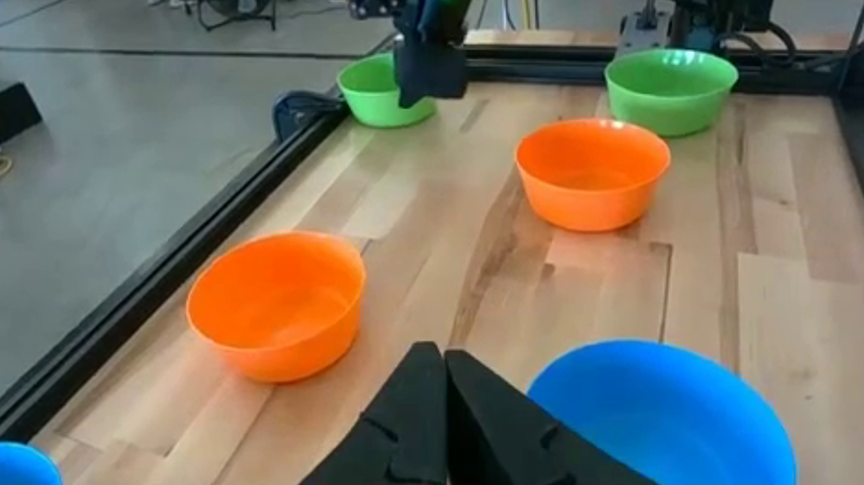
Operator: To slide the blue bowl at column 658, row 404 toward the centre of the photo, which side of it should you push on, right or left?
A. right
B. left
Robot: A.
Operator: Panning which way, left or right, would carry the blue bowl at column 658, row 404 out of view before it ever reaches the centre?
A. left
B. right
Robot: A.
